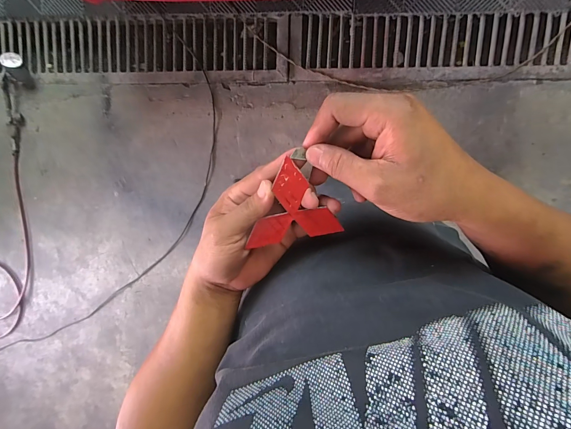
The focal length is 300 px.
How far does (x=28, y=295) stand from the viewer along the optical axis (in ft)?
5.516

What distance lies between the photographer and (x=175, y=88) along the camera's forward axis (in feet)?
4.563

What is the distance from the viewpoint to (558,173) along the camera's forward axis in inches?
49.26

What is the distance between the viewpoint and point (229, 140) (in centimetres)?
137.8

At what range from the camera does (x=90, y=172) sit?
149.1 cm

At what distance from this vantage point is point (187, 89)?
1385 mm

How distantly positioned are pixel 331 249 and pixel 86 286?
5.748ft

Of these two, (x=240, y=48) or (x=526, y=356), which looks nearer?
(x=526, y=356)

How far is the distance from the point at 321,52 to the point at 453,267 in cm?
129.5

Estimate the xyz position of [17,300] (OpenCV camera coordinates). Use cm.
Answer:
(-148.0, 47.6, 171.1)

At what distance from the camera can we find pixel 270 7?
1.311 meters

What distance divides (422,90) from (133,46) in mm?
1327

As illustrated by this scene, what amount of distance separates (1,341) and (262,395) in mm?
2374

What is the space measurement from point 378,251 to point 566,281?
15.5 cm

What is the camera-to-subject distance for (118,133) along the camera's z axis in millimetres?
1448

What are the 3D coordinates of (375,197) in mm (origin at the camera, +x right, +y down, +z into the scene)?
(66, -13, 218)

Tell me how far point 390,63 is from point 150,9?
1107 mm

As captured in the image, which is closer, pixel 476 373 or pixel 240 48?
pixel 476 373

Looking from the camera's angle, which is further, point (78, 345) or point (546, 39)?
point (78, 345)

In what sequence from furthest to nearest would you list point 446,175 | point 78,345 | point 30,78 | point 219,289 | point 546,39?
point 78,345 → point 30,78 → point 546,39 → point 219,289 → point 446,175

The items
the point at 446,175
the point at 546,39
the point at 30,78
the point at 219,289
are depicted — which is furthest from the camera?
the point at 30,78

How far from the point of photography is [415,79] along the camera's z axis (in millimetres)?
1281

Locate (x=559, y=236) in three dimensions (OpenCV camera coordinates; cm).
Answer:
(21.5, 1.7, 23.2)
